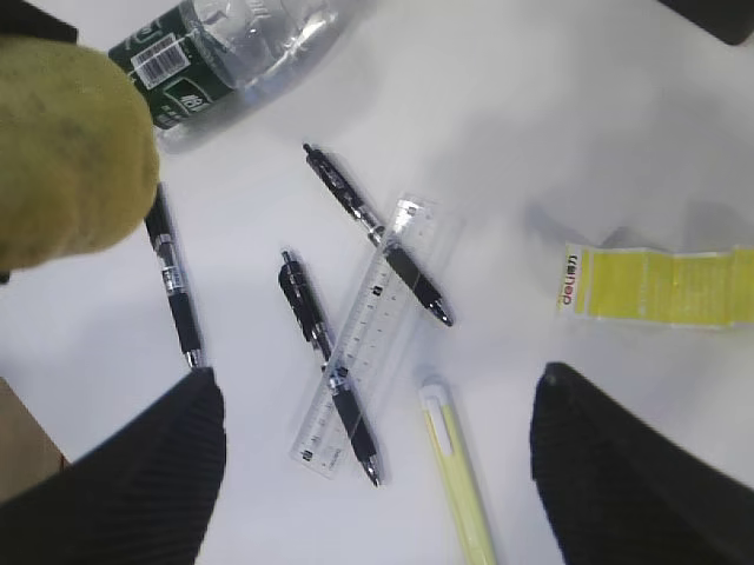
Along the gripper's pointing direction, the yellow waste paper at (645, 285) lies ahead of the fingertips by 0.154 m.
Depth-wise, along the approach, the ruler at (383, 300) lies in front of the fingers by 0.199 m.
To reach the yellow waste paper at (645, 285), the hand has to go right.
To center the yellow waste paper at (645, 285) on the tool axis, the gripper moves 0.137 m to the right and 0.058 m down.
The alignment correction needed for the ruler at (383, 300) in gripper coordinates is 0.009 m to the right and 0.089 m down.
